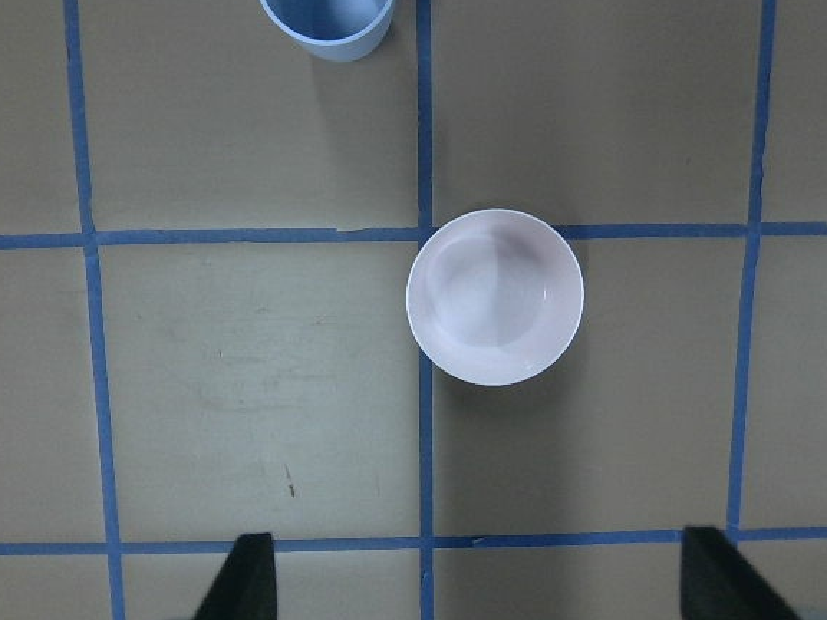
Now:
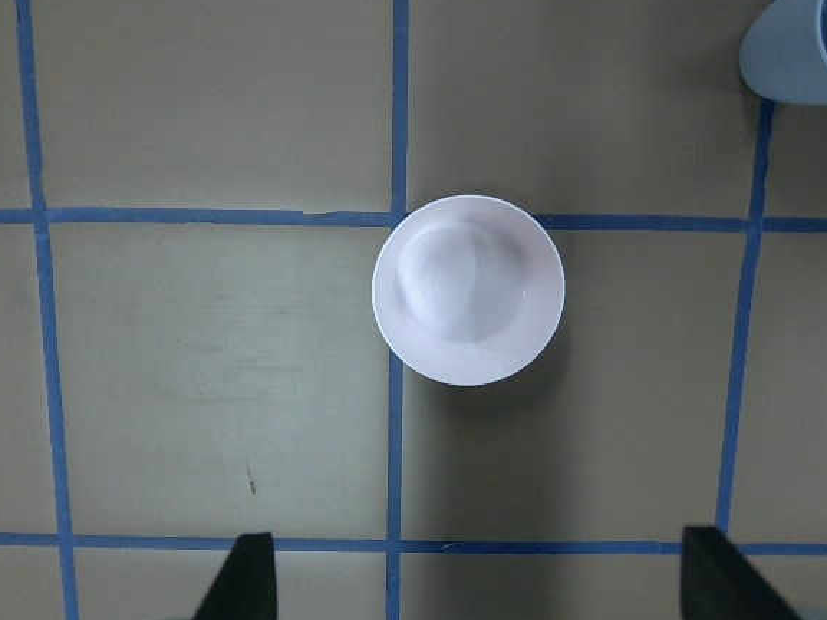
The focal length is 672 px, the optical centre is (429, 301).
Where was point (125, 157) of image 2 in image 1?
[170, 182]
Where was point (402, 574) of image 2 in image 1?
[435, 570]
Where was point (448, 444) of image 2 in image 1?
[476, 443]
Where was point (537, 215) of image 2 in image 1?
[556, 226]
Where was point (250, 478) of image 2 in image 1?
[290, 482]
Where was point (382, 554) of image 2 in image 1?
[416, 551]
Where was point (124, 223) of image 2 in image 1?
[169, 244]
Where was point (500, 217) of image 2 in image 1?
[521, 229]
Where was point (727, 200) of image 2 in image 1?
[727, 207]
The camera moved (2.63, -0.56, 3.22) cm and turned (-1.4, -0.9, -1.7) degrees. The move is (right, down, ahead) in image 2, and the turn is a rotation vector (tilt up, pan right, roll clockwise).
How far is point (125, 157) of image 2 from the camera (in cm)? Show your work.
Match in image 1: (170, 182)
Lens distortion: small
With the camera's turn undone = (170, 182) rotated by (1.4, 0.9, 1.7) degrees = (185, 158)
Disparity in x = 185 - 125 = 60 px
Pixels from centre = 185 - 429 = -244 px
Depth = (focal length · move right - pixels from centre · move ahead) / disparity = (672 · 2.63 - (-244) · 3.22) / 60 = (1767.36 - (-785.68)) / 60 = 2553.04 / 60 = 42.6 cm
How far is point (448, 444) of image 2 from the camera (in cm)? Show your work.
Match in image 1: (476, 443)
Lens distortion: small
With the camera's turn undone = (476, 443) rotated by (1.4, 0.9, 1.7) degrees = (482, 428)
Disparity in x = 482 - 448 = 34 px
Pixels from centre = 482 - 429 = 53 px
Depth = (focal length · move right - pixels from centre · move ahead) / disparity = (672 · 2.63 - 53 · 3.22) / 34 = (1767.36 - 170.66) / 34 = 1596.7 / 34 = 47.0 cm
